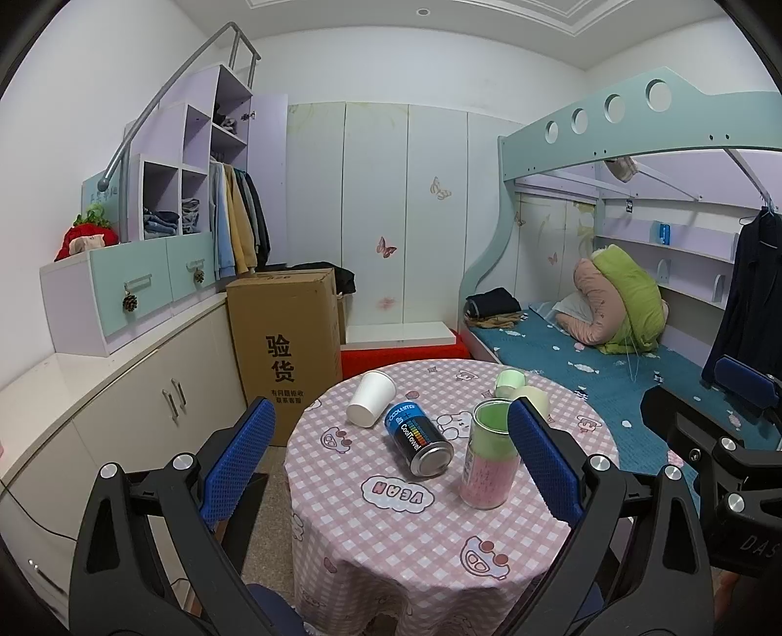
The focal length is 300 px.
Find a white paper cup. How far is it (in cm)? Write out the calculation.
Position in the image: (376, 392)
Edges: (358, 425), (385, 373)
Size in the image = √((385 − 358)² + (425 − 373)²) = 59 px
Physical size ≈ 10.3 cm
Distance = focal length × physical size ÷ size in the image = 300 × 10.3 ÷ 59 = 52.4 cm
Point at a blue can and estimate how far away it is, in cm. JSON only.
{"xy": [427, 451], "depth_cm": 34.9}
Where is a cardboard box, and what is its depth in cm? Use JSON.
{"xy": [283, 314], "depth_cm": 113.9}
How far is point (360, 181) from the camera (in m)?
1.686
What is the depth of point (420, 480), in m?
0.362
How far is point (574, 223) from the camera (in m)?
1.861
